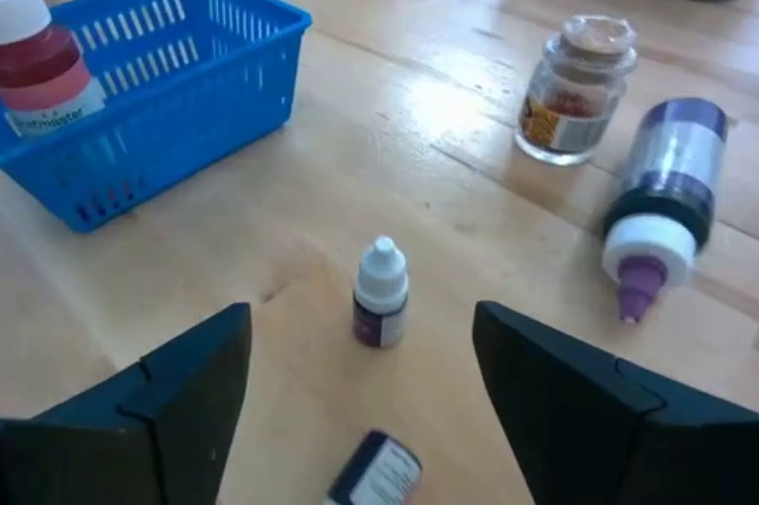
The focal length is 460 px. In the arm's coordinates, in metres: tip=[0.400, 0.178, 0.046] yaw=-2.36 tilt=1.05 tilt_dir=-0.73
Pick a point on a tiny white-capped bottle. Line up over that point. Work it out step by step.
Tiny white-capped bottle: pixel (378, 292)
Spot straight below the gripper: (380, 414)
Error right in the picture ≈ 0.002 m
Error up in the picture ≈ 0.028 m
Picture right, in the arm's axes = (cos(yaw), sin(yaw)) = (cos(-2.36), sin(-2.36)) = (-0.710, -0.704)
Picture up, in the arm's axes = (-sin(yaw), cos(yaw)) = (0.704, -0.710)
Move = error right × picture right + error up × picture up = 0.002 × (-0.710, -0.704) + 0.028 × (0.704, -0.710) = (0.018, -0.021) m
Goal = tip + move = (0.400, 0.178) + (0.018, -0.021) = (0.418, 0.157) m
Distance to move = √(0.018² + (-0.021)²) = 0.028 m
Lined up before the move (within 0.02 m)? 0.028 ≥ 0.02, so no
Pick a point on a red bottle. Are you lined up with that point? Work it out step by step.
Red bottle: pixel (21, 60)
Spot straight below the gripper: (380, 414)
Error right in the picture ≈ -0.116 m
Error up in the picture ≈ 0.095 m
Picture right, in the arm's axes = (cos(yaw), sin(yaw)) = (cos(-2.36), sin(-2.36)) = (-0.710, -0.704)
Picture up, in the arm's axes = (-sin(yaw), cos(yaw)) = (0.704, -0.710)
Move = error right × picture right + error up × picture up = -0.116 × (-0.710, -0.704) + 0.095 × (0.704, -0.710) = (0.149, 0.014) m
Goal = tip + move = (0.400, 0.178) + (0.149, 0.014) = (0.549, 0.192) m
Distance to move = √(0.149² + 0.014²) = 0.150 m
Lined up (within 0.02 m)? 0.150 ≥ 0.02, so no
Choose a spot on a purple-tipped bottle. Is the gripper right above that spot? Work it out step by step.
Purple-tipped bottle: pixel (660, 194)
Spot straight below the gripper: (380, 414)
Error right in the picture ≈ 0.108 m
Error up in the picture ≈ 0.068 m
Picture right, in the arm's axes = (cos(yaw), sin(yaw)) = (cos(-2.36), sin(-2.36)) = (-0.710, -0.704)
Picture up, in the arm's axes = (-sin(yaw), cos(yaw)) = (0.704, -0.710)
Move = error right × picture right + error up × picture up = 0.108 × (-0.710, -0.704) + 0.068 × (0.704, -0.710) = (-0.029, -0.124) m
Goal = tip + move = (0.400, 0.178) + (-0.029, -0.124) = (0.371, 0.054) m
Distance to move = √((-0.029)² + (-0.124)²) = 0.127 m
Lined up (within 0.02 m)? 0.127 ≥ 0.02, so no
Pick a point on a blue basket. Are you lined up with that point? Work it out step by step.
Blue basket: pixel (183, 101)
Spot straight below the gripper: (380, 414)
Error right in the picture ≈ -0.075 m
Error up in the picture ≈ 0.119 m
Picture right, in the arm's axes = (cos(yaw), sin(yaw)) = (cos(-2.36), sin(-2.36)) = (-0.710, -0.704)
Picture up, in the arm's axes = (-sin(yaw), cos(yaw)) = (0.704, -0.710)
Move = error right × picture right + error up × picture up = -0.075 × (-0.710, -0.704) + 0.119 × (0.704, -0.710) = (0.137, -0.032) m
Goal = tip + move = (0.400, 0.178) + (0.137, -0.032) = (0.537, 0.146) m
Distance to move = √(0.137² + (-0.032)²) = 0.141 m
Lined up (within 0.02 m)? 0.141 ≥ 0.02, so no
